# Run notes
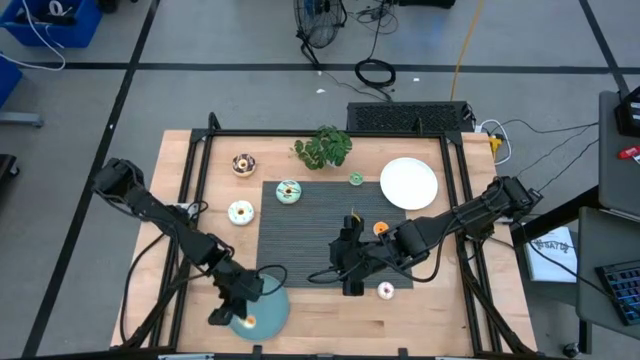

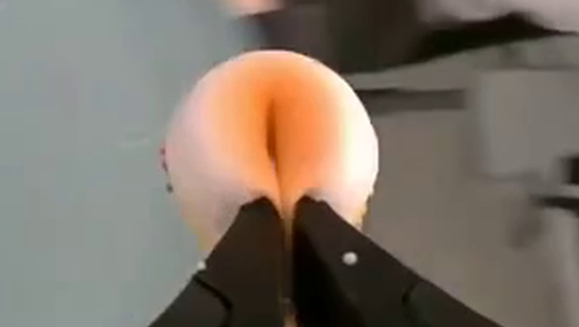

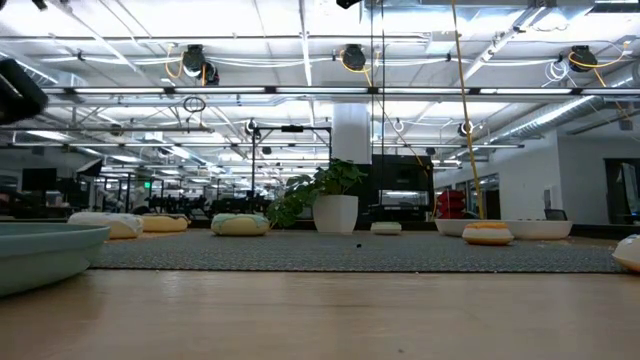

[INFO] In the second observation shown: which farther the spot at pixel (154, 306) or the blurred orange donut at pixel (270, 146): the spot at pixel (154, 306)
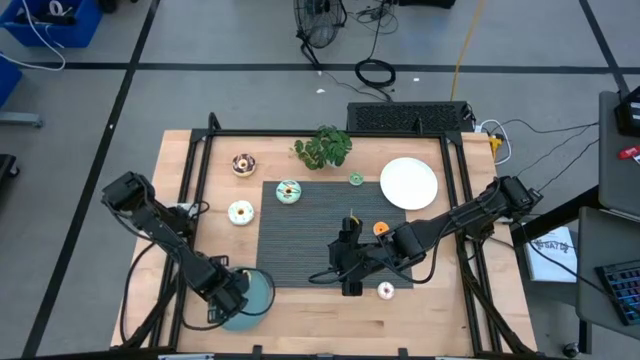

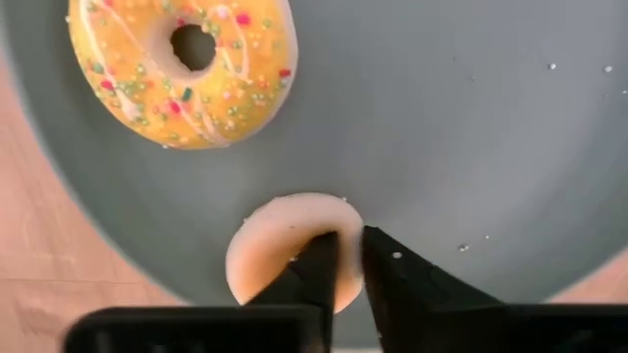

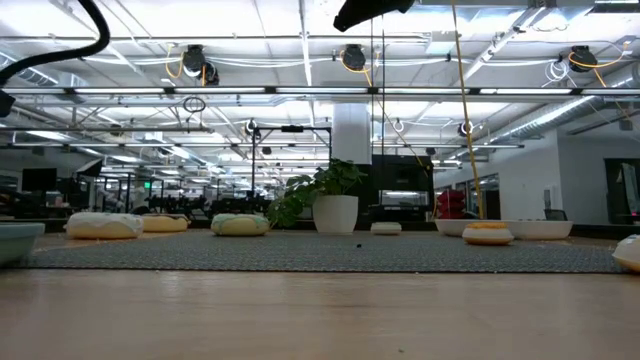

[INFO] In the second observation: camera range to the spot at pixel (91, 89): 7 inches
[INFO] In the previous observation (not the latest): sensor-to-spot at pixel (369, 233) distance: 4 inches
